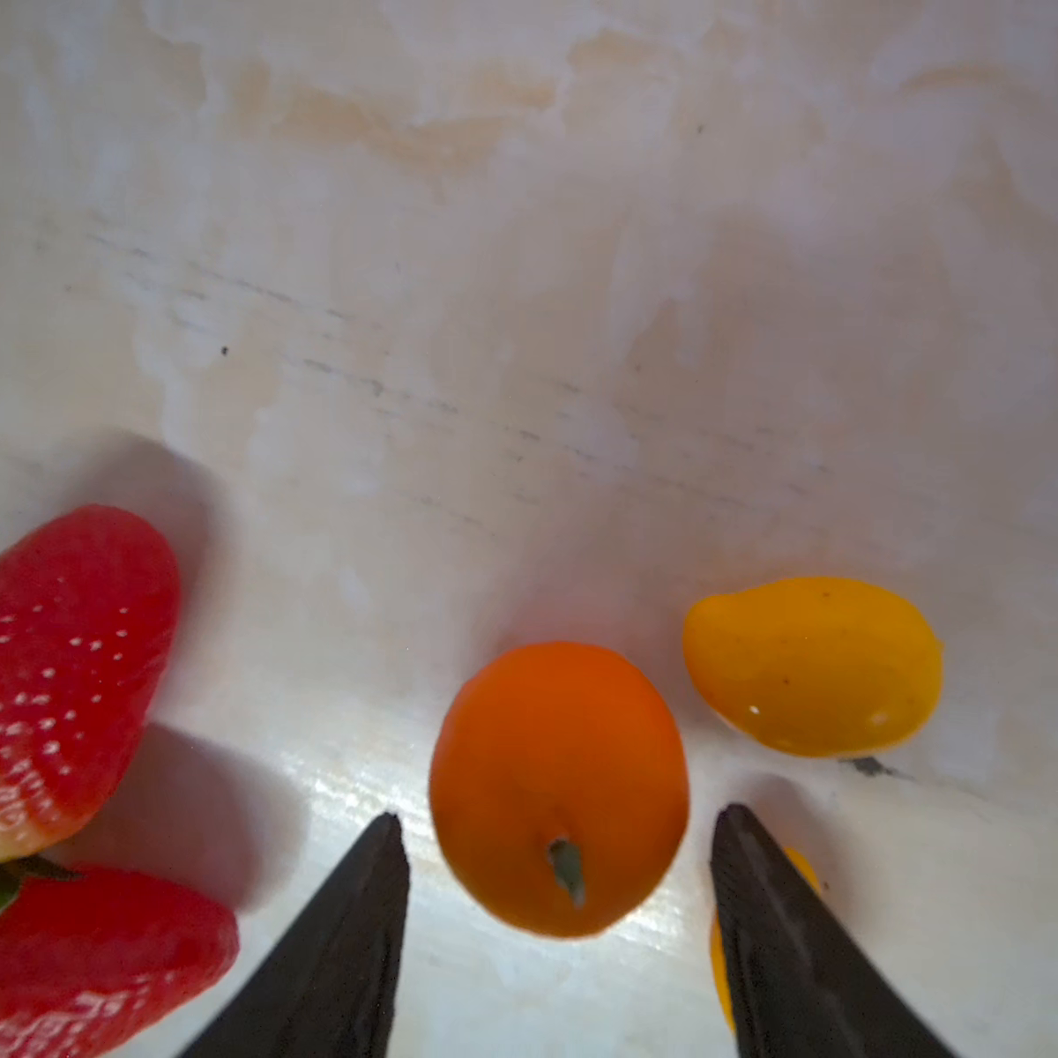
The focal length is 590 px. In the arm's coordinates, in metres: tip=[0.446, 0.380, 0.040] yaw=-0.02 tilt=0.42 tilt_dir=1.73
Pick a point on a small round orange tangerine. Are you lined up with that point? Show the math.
Small round orange tangerine: at (558, 760)
Spot straight below the gripper: (566, 849)
Offset right in the picture: about 0.000 m
Offset up in the picture: about 0.017 m
Picture right, in the arm's axes = (cos(yaw), sin(yaw)) = (cos(-0.02), sin(-0.02)) = (1.000, -0.020)
Picture up, in the arm's axes = (-sin(yaw), cos(yaw)) = (0.020, 1.000)
Move = offset right * picture right + offset up * picture up = 0.000 * (1.000, -0.020) + 0.017 * (0.020, 1.000) = (0.000, 0.017) m
New position = tip + move = (0.446, 0.380) + (0.000, 0.017) = (0.446, 0.397) m
Length of the move = sqrt(0.000^2 + 0.017^2) = 0.017 m
Lined up (within 0.02 m)? 0.017 < 0.02, so yes
